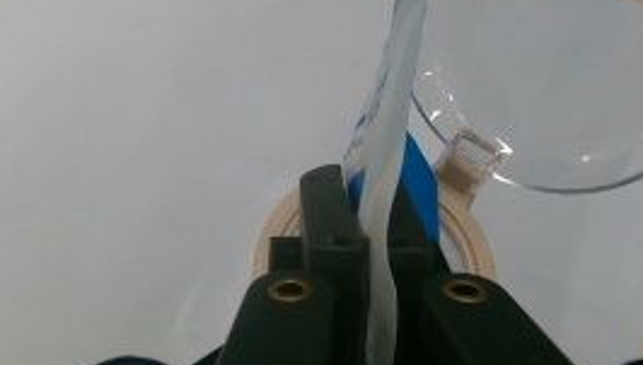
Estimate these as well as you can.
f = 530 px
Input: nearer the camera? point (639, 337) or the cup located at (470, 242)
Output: cup located at (470, 242)
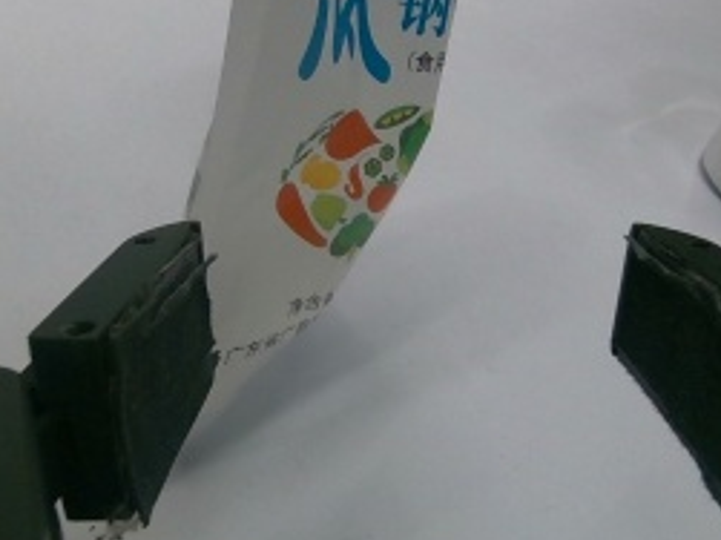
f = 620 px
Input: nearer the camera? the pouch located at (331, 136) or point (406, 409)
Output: pouch located at (331, 136)
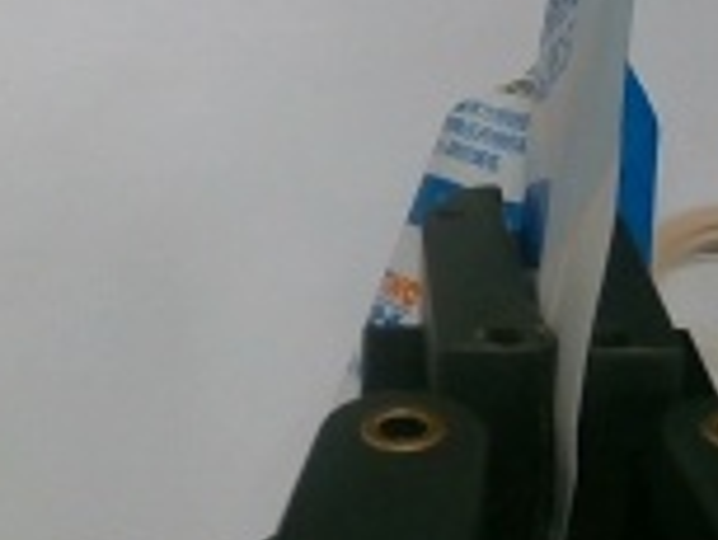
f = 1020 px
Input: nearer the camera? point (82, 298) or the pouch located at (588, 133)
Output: pouch located at (588, 133)
